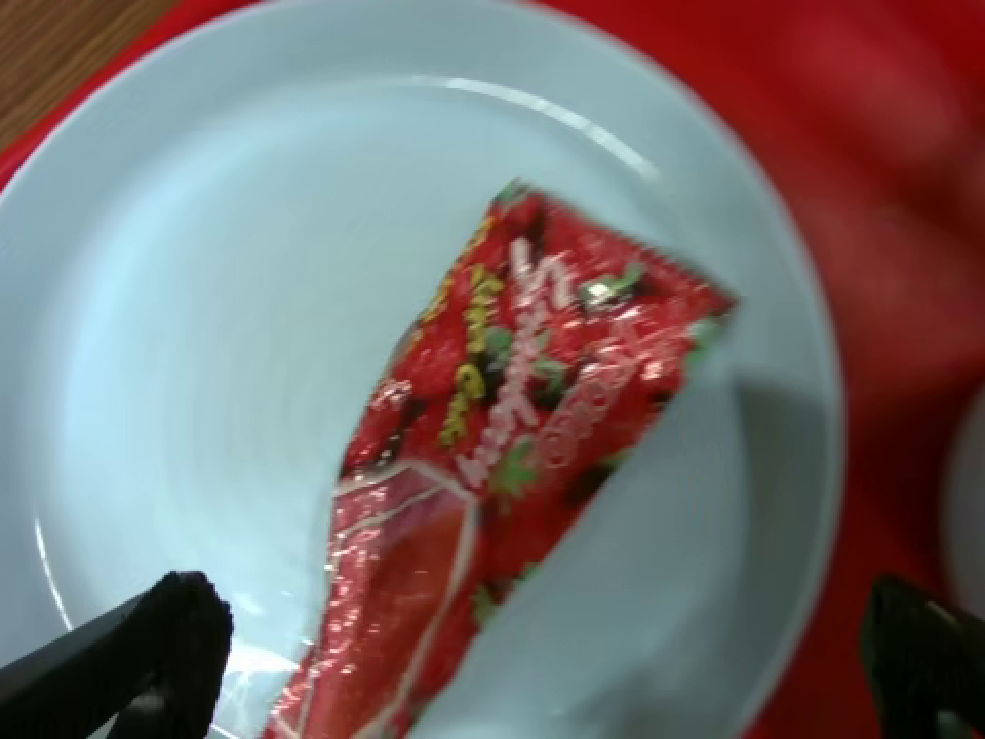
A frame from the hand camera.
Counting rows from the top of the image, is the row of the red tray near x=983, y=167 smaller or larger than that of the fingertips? smaller
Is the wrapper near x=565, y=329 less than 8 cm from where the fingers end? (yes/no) yes
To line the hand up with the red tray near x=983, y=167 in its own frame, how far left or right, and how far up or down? right 10.6 cm and up 4.7 cm
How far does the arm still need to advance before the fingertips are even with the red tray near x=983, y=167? 9.3 cm
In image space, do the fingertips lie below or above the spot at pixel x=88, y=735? above
